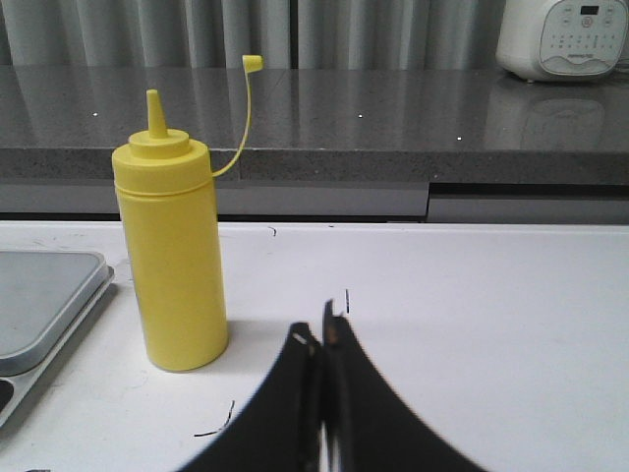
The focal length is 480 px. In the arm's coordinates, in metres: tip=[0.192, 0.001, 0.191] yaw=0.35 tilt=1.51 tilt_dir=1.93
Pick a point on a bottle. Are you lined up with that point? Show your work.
Bottle: at (172, 256)
Going straight down, the gripper lands: below the image
Offset right in the image ≈ -0.101 m
Offset up in the image ≈ 0.190 m
Image right, in the arm's axes = (cos(yaw), sin(yaw)) = (cos(0.35), sin(0.35)) = (0.939, 0.343)
Image up, in the arm's axes = (-sin(yaw), cos(yaw)) = (-0.343, 0.939)
Move = offset right · image right + offset up · image up = -0.101 · (0.939, 0.343) + 0.190 · (-0.343, 0.939) = (-0.160, 0.144) m
Target = tip + move = (0.192, 0.001) + (-0.160, 0.144) = (0.032, 0.145) m
Length of the move = √((-0.160)² + 0.144²) = 0.215 m
Lined up (within 0.02 m)? 0.215 ≥ 0.02, so no
